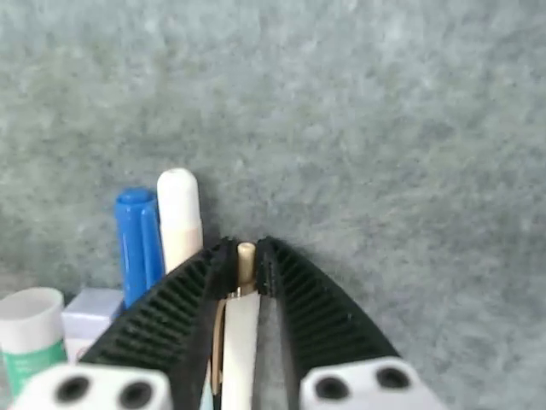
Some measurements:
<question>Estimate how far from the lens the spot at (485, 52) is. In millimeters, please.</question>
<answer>91 millimeters</answer>
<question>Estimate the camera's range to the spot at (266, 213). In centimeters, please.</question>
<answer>11.3 centimeters</answer>
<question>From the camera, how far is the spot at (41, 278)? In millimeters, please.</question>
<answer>131 millimeters</answer>
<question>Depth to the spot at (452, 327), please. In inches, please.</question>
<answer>4.7 inches</answer>
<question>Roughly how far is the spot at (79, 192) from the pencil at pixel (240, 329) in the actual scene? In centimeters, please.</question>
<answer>6.4 centimeters</answer>
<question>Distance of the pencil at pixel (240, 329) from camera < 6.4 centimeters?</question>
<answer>no</answer>
